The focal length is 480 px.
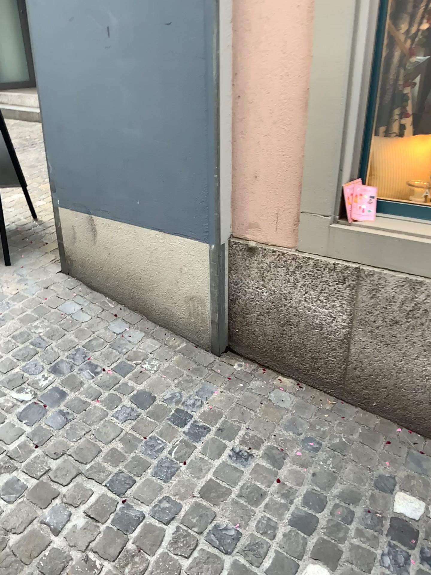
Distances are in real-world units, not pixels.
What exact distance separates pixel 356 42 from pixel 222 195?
78 centimetres

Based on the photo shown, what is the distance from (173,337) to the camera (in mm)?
2502

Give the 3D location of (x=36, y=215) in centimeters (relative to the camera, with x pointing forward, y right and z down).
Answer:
(376, -141, -52)

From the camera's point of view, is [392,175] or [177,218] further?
[177,218]

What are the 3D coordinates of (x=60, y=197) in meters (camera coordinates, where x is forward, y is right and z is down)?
(2.65, -0.86, -0.46)

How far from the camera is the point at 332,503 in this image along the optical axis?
1716 mm

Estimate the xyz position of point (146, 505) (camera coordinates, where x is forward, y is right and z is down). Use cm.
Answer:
(166, -24, 78)

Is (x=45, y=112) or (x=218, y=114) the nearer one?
(x=218, y=114)

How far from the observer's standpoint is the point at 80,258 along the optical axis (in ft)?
9.09

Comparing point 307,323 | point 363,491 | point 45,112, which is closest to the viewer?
point 363,491

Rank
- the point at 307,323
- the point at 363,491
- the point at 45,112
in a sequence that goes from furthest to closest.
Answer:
the point at 45,112, the point at 307,323, the point at 363,491

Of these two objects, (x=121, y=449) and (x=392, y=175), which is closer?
(x=121, y=449)

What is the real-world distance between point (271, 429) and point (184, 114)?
4.51 ft

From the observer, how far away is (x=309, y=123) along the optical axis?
180cm

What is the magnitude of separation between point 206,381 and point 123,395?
1.28ft

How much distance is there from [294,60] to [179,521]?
1.69 m

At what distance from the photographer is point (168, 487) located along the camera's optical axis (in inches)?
68.3

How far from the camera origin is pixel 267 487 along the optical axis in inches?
69.2

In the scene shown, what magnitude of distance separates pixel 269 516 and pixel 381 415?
0.74 metres

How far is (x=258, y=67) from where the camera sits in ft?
6.07

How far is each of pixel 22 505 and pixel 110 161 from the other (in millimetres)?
1536

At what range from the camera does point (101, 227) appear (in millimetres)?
2555

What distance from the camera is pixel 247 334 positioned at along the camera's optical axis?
235 cm
